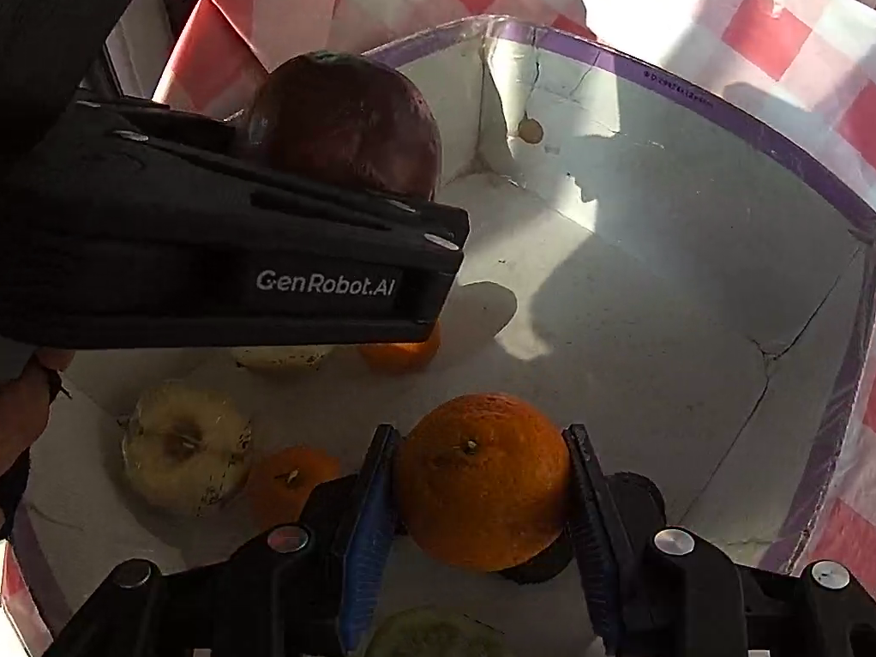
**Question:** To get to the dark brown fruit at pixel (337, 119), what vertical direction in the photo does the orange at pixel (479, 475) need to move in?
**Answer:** up

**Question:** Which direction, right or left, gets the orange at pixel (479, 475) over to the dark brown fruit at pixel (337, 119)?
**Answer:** left

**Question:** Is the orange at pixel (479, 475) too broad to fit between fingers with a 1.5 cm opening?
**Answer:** yes

